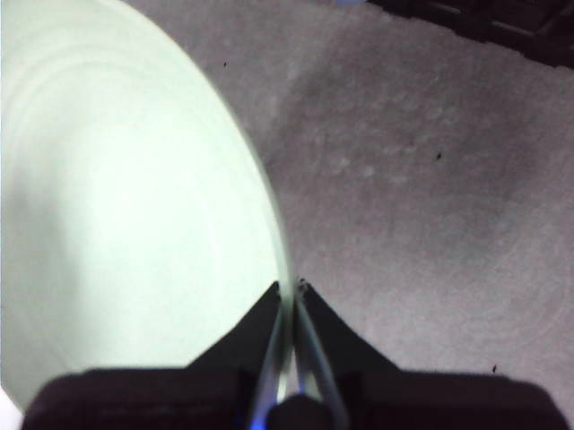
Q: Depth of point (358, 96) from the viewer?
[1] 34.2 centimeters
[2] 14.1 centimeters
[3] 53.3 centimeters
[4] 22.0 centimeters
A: [1]
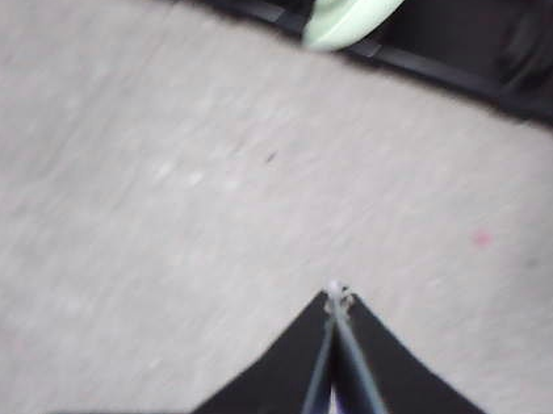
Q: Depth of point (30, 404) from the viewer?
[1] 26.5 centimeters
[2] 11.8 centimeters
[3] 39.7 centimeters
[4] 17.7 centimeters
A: [3]
